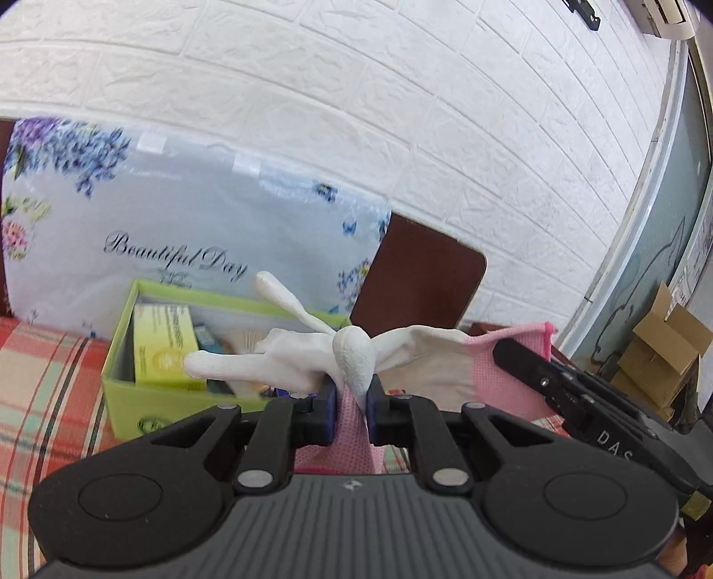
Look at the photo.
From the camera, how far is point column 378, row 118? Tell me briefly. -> Its depth is about 348 mm.
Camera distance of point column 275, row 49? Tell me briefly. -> Its depth is about 267 mm.
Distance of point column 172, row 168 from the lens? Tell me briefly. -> Estimated at 278 mm.
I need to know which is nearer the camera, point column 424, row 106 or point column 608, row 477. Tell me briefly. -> Point column 608, row 477 is the nearer one.
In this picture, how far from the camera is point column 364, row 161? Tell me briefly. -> Approximately 373 mm.
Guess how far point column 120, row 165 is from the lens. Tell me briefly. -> I'd estimate 252 mm.
